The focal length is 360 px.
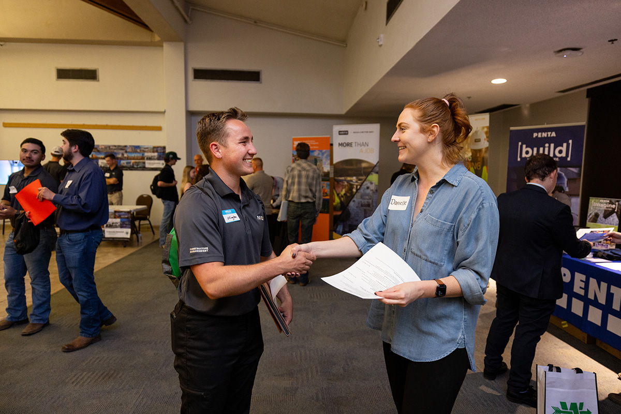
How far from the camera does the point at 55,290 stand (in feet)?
13.8

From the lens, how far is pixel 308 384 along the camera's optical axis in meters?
2.42

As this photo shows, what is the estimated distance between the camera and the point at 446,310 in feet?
3.85

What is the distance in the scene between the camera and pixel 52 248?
3.17 metres

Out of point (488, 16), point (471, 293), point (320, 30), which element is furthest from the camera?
point (320, 30)

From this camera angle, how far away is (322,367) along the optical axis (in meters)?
2.62

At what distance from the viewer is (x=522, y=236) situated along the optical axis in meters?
2.28

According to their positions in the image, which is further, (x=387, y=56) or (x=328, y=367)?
(x=387, y=56)

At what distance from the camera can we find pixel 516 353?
2275 mm

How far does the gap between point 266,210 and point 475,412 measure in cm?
367

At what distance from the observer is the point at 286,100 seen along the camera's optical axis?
8328mm

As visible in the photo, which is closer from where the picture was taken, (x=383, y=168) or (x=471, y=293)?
(x=471, y=293)

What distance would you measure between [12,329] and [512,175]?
598cm

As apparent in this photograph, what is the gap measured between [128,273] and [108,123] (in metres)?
5.00

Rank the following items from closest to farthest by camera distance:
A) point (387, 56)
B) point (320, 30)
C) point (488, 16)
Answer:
point (488, 16), point (387, 56), point (320, 30)

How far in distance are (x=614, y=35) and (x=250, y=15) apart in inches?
263

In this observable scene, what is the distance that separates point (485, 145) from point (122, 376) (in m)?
5.35

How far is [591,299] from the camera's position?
2828 mm

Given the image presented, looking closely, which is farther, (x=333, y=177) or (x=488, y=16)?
(x=333, y=177)

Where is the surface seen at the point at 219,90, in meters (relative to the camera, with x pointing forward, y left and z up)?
(8.16, 2.07, 2.64)

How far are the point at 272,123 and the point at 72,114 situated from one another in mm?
4613

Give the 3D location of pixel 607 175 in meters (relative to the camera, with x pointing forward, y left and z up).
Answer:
(5.05, -4.18, 0.44)

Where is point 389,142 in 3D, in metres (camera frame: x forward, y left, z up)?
(9.15, -2.01, 1.64)
